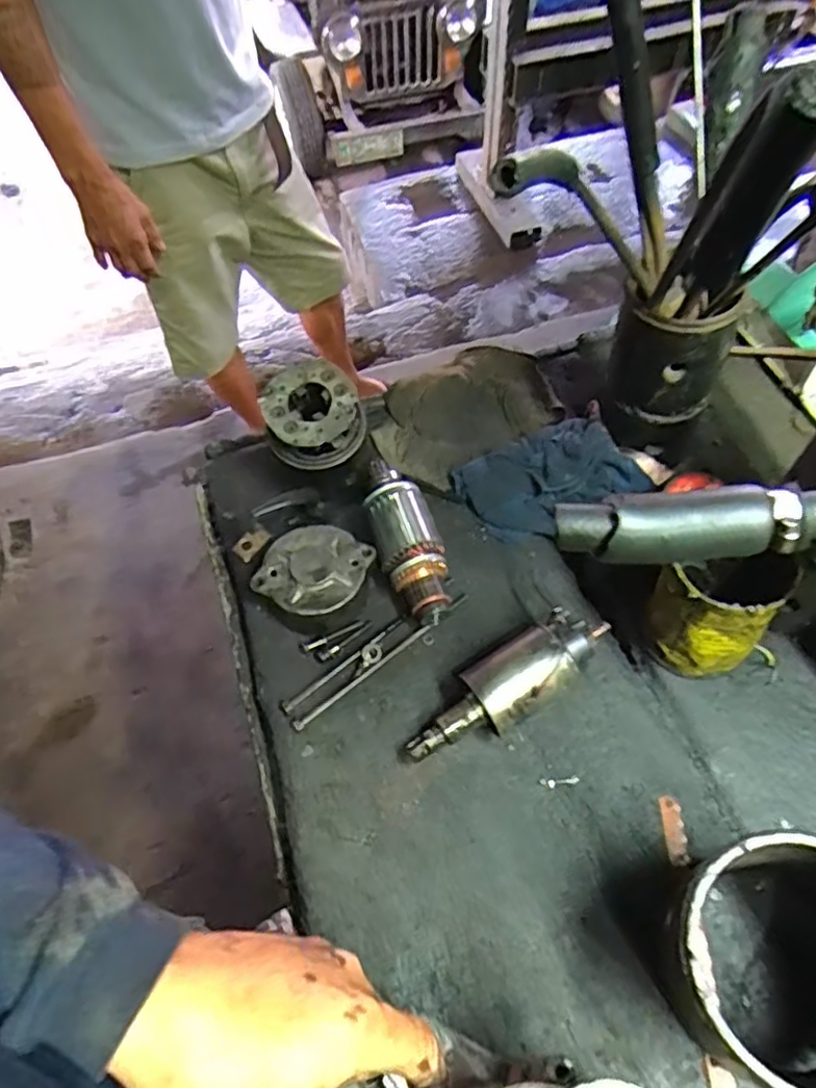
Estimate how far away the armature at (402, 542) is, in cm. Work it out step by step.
Opposite edges: (380, 457), (423, 626)
Real size ≈ 14.0 cm
Size in pixels = sqrt((423 - 380)^2 + (626 - 457)^2) = 174 px
Focal length ≈ 680 px
Depth = focal length * real size / size in pixels = 680 * 14.0 / 174 = 54.7 cm
